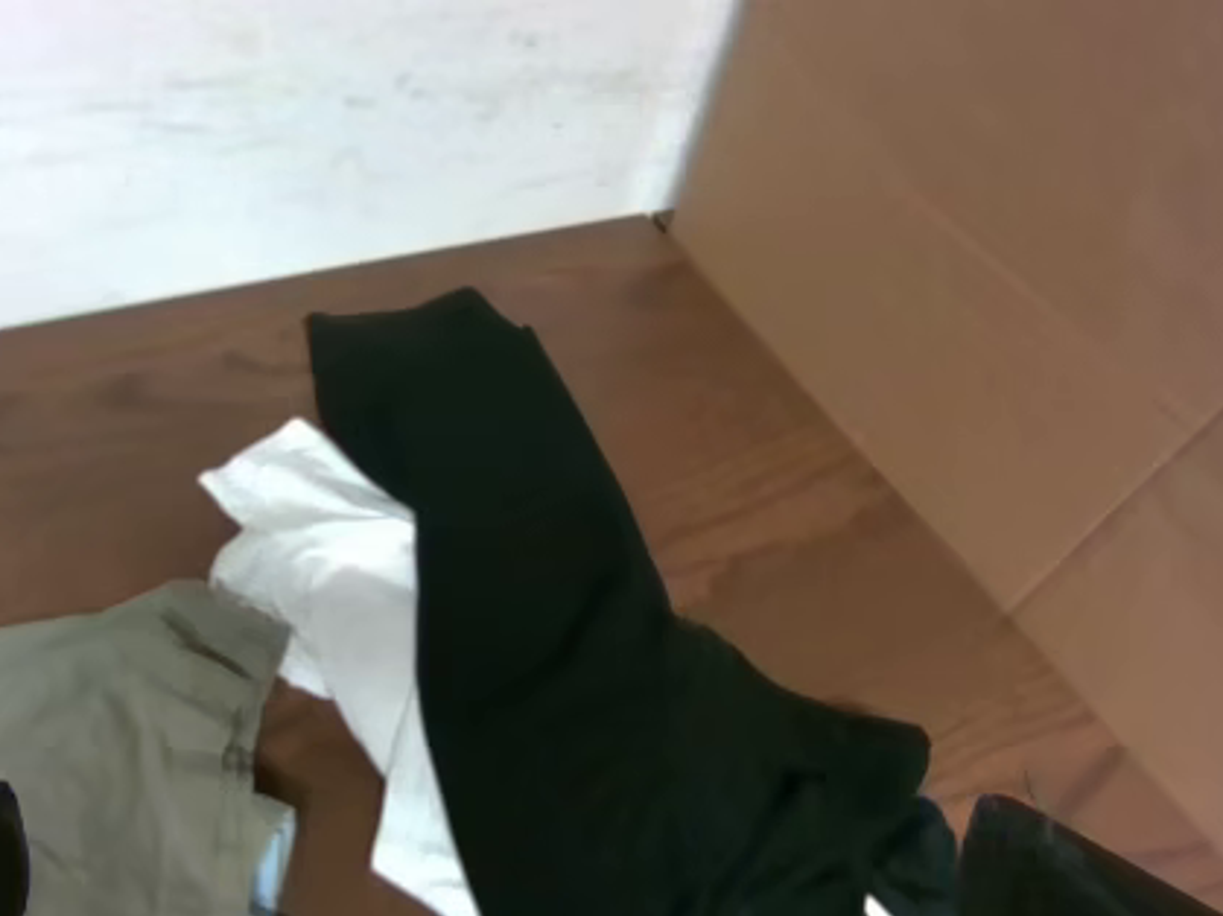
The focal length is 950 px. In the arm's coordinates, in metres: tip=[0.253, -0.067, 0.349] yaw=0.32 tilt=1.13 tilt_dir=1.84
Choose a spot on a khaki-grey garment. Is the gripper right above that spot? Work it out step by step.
Khaki-grey garment: pixel (94, 710)
Spot straight below the gripper: below the picture
Gap right in the picture ≈ -0.146 m
Gap up in the picture ≈ 0.174 m
Picture right, in the arm's axes = (cos(yaw), sin(yaw)) = (cos(0.32), sin(0.32)) = (0.949, 0.315)
Picture up, in the arm's axes = (-sin(yaw), cos(yaw)) = (-0.315, 0.949)
Move = gap right * picture right + gap up * picture up = -0.146 * (0.949, 0.315) + 0.174 * (-0.315, 0.949) = (-0.193, 0.119) m
Goal = tip + move = (0.253, -0.067) + (-0.193, 0.119) = (0.060, 0.052) m
Length of the move = sqrt((-0.193)^2 + 0.119^2) = 0.227 m
Lined up (within 0.02 m)? 0.227 >= 0.02, so no
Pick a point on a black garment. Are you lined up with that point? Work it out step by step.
Black garment: pixel (678, 803)
Spot straight below the gripper: below the picture
Gap right in the picture ≈ 0.120 m
Gap up in the picture ≈ 0.145 m
Picture right, in the arm's axes = (cos(yaw), sin(yaw)) = (cos(0.32), sin(0.32)) = (0.949, 0.315)
Picture up, in the arm's axes = (-sin(yaw), cos(yaw)) = (-0.315, 0.949)
Move = gap right * picture right + gap up * picture up = 0.120 * (0.949, 0.315) + 0.145 * (-0.315, 0.949) = (0.068, 0.175) m
Goal = tip + move = (0.253, -0.067) + (0.068, 0.175) = (0.321, 0.108) m
Length of the move = sqrt(0.068^2 + 0.175^2) = 0.188 m
Lined up (within 0.02 m)? 0.188 >= 0.02, so no
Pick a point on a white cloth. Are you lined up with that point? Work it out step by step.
White cloth: pixel (313, 564)
Spot straight below the gripper: below the picture
Gap right in the picture ≈ -0.062 m
Gap up in the picture ≈ 0.281 m
Picture right, in the arm's axes = (cos(yaw), sin(yaw)) = (cos(0.32), sin(0.32)) = (0.949, 0.315)
Picture up, in the arm's axes = (-sin(yaw), cos(yaw)) = (-0.315, 0.949)
Move = gap right * picture right + gap up * picture up = -0.062 * (0.949, 0.315) + 0.281 * (-0.315, 0.949) = (-0.147, 0.247) m
Goal = tip + move = (0.253, -0.067) + (-0.147, 0.247) = (0.106, 0.180) m
Length of the move = sqrt((-0.147)^2 + 0.247^2) = 0.287 m
Lined up (within 0.02 m)? 0.287 >= 0.02, so no
